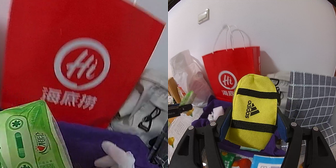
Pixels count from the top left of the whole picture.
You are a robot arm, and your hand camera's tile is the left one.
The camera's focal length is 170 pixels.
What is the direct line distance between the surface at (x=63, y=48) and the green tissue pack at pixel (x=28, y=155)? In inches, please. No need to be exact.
approximately 7 in
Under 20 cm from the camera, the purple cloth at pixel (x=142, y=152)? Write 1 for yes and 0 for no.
0
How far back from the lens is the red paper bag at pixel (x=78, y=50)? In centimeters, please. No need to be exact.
approximately 24 cm
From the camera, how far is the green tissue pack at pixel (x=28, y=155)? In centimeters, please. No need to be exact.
approximately 9 cm
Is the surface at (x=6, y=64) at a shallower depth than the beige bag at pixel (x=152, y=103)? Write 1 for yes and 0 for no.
1
